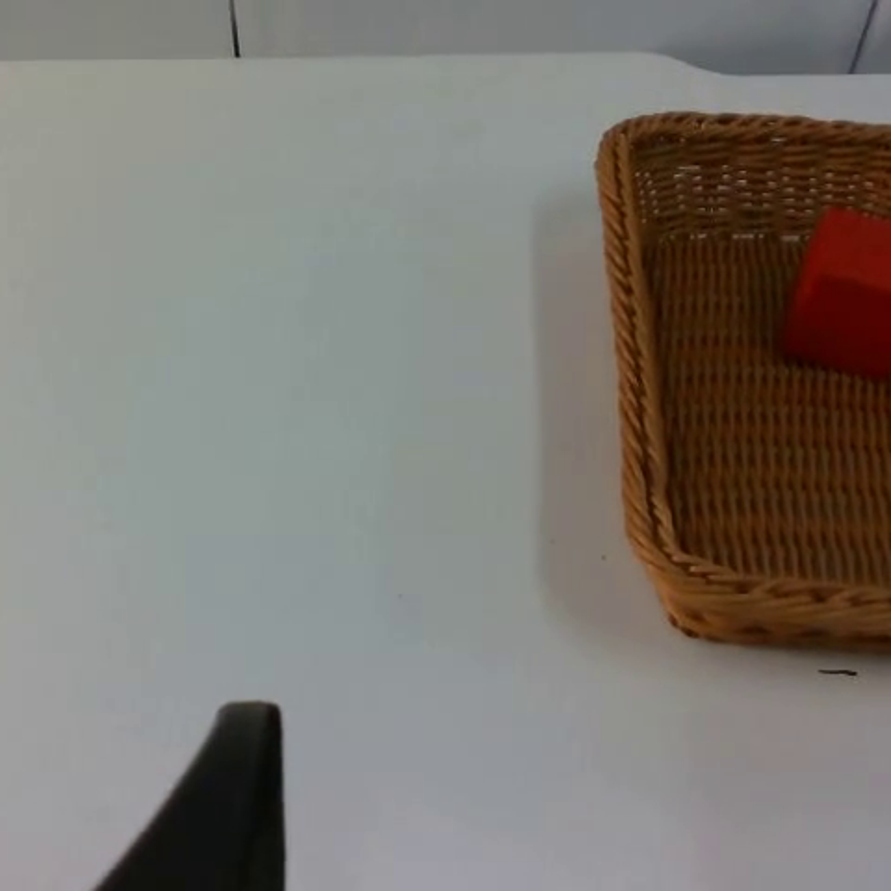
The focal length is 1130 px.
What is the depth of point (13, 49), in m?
0.740
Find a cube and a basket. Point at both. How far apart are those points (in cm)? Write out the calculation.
Cube: at (847, 297), depth: about 48.7 cm
Basket: at (630, 407), depth: about 44.6 cm
Difference across the image: about 11.3 cm
Depth difference = 48.7 - 44.6 = 4.1 cm
Total distance = sqrt(difference across the image^2 + depth difference^2) = sqrt(11.3^2 + 4.1^2) = 12.0 cm
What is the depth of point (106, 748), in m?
0.429
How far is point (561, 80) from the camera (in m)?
0.710
